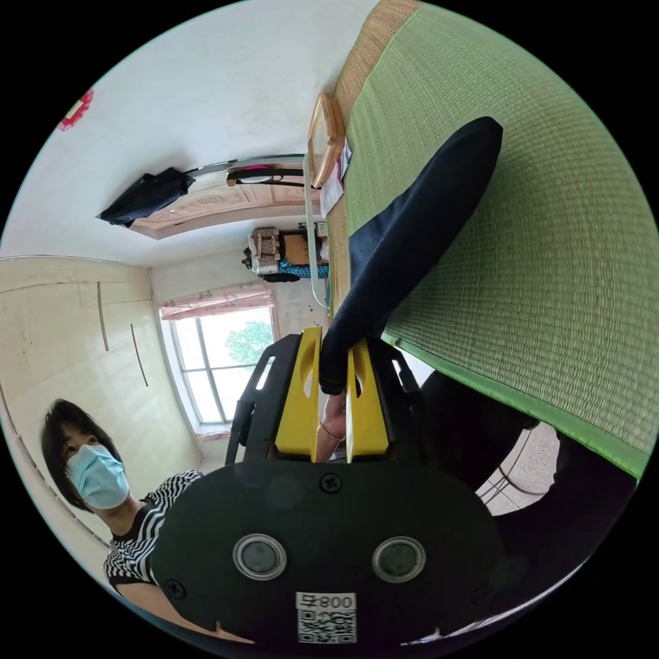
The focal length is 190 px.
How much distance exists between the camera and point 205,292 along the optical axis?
4173 millimetres

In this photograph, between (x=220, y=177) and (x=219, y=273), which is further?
(x=219, y=273)

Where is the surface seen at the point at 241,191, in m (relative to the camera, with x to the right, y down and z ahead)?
(-1.176, -1.858, 1.916)

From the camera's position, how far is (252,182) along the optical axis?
1.50 metres

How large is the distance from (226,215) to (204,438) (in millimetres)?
6393

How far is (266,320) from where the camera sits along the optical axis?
483.1 cm

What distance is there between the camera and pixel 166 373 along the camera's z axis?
14.242ft

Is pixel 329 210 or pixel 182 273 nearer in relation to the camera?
pixel 329 210

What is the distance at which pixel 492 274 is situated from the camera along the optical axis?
9.82 inches

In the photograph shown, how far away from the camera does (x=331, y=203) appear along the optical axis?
43.07 inches

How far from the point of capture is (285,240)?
3374 mm

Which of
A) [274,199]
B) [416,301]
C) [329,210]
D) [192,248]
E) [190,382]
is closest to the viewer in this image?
[416,301]

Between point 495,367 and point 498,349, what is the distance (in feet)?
0.10

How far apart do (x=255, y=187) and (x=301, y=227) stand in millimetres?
1521

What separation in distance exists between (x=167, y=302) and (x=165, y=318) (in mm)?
458

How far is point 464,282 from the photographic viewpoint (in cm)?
30.7

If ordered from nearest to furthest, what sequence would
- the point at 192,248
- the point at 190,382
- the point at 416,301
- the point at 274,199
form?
the point at 416,301, the point at 274,199, the point at 192,248, the point at 190,382

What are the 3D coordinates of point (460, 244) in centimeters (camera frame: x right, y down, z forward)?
(24.7, -17.6, 30.1)

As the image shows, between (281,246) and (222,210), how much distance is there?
1.30 m

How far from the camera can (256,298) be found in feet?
14.64

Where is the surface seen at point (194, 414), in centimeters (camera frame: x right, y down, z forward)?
(-466.9, 263.7, 521.0)

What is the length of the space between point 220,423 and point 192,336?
10.223ft

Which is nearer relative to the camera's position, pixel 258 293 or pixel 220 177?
pixel 220 177
